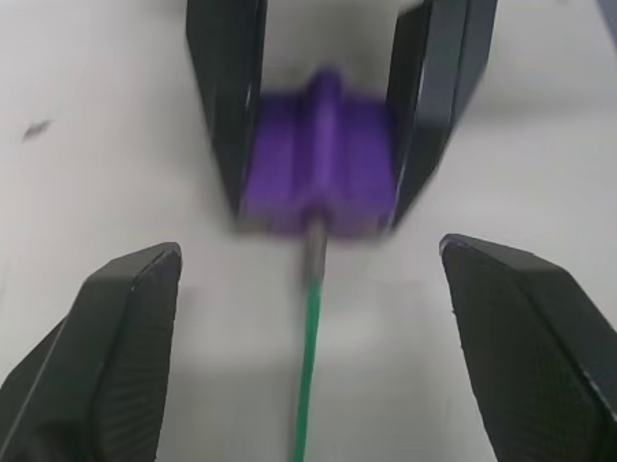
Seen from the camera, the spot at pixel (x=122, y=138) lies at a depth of 137 millimeters.
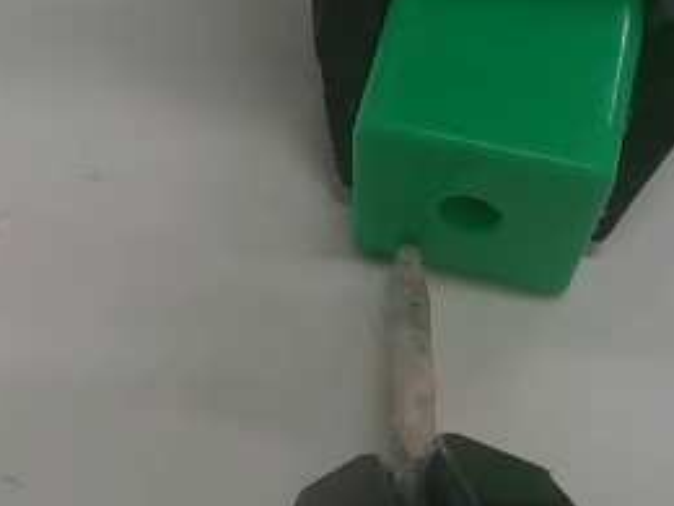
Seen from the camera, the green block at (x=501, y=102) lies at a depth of 112 millimeters.
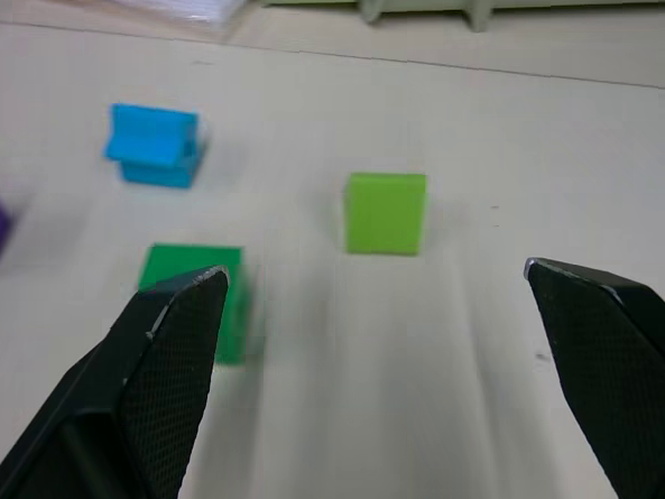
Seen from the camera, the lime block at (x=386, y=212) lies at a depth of 175 millimeters.
